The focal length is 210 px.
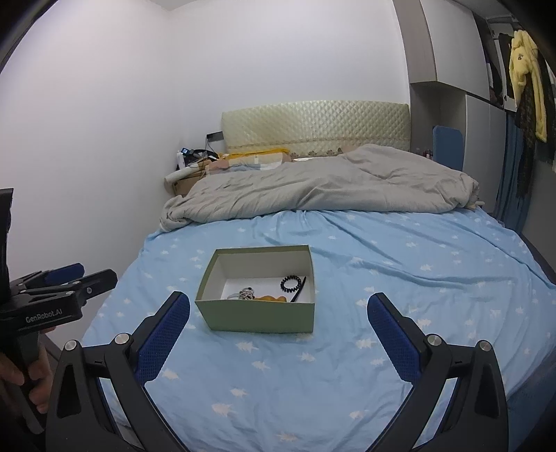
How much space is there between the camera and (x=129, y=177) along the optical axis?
3.914ft

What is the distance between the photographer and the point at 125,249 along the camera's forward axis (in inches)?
45.99

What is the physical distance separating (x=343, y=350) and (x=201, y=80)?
2.277 m

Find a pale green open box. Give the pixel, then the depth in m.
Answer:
(257, 316), 0.409 m

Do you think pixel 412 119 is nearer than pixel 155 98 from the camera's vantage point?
No

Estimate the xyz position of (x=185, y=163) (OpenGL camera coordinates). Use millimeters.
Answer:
(-838, 635, -1784)

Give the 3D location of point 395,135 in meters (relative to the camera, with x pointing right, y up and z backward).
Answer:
(1.107, 0.903, -1.616)

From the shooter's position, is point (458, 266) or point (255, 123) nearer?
point (458, 266)

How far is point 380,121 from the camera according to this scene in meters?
1.577

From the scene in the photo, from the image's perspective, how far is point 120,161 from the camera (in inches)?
42.83

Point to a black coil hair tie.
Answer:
(290, 283)

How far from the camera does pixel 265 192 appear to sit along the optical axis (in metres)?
0.935

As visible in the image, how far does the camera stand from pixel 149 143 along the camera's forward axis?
1.377 metres

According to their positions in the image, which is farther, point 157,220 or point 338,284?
point 157,220

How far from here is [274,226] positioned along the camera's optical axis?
0.813m

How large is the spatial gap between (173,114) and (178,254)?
164.1 centimetres

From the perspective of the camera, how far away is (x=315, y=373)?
0.339 metres

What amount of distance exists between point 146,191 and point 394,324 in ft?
5.603

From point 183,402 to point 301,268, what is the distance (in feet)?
1.430
